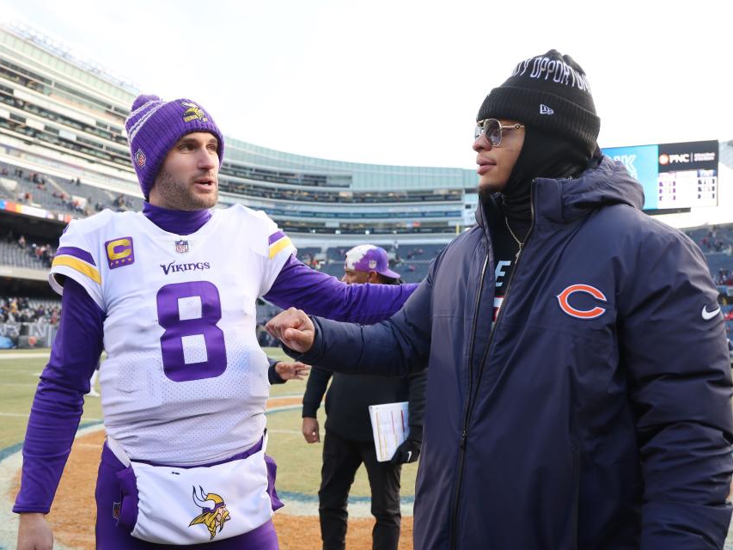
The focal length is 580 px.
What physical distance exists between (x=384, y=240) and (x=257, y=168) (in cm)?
1945

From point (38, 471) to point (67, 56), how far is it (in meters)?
63.8

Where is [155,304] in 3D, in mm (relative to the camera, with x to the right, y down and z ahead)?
(-735, 103, 2016)

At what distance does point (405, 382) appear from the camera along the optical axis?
411 cm

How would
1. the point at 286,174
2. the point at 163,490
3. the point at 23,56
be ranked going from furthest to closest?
1. the point at 286,174
2. the point at 23,56
3. the point at 163,490

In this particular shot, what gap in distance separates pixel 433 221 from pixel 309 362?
253 ft

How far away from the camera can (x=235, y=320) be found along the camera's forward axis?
2.12 metres

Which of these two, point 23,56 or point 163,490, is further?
point 23,56

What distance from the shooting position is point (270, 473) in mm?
2167

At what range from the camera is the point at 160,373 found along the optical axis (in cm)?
195

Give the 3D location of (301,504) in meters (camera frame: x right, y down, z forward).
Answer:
(-0.55, 1.94, 4.91)

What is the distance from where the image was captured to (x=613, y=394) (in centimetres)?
154

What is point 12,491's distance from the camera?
16.5 ft

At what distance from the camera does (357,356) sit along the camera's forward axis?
2121 mm

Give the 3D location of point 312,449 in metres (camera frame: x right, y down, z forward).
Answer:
(-0.65, 2.10, 7.01)

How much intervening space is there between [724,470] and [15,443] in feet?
24.9

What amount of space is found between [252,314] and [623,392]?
1.29 metres

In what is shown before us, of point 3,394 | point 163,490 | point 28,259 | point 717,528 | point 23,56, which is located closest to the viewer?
point 717,528

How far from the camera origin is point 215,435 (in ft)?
6.49

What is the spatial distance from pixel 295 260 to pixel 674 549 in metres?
1.70

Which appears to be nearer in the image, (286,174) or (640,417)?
(640,417)

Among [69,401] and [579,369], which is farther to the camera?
[69,401]

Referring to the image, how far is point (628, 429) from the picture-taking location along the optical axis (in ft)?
5.11
